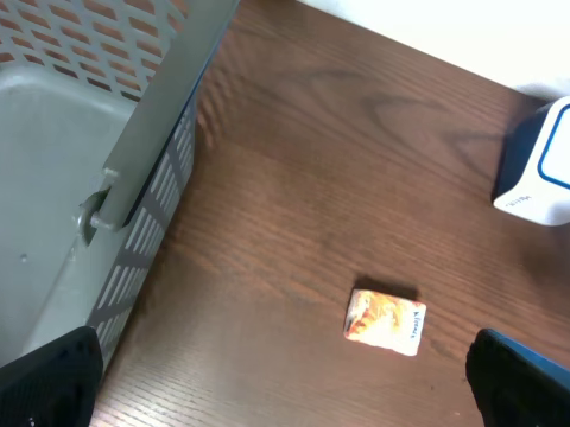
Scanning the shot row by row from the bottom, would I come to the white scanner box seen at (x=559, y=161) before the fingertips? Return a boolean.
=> False.
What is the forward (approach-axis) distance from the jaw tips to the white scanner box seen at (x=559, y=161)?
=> 12.5 inches.
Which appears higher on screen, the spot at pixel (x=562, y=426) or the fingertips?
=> The fingertips.
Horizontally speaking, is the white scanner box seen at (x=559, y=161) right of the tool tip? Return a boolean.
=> True
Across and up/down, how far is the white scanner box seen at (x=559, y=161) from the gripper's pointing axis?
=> Right 11.6 inches; down 2.2 inches.
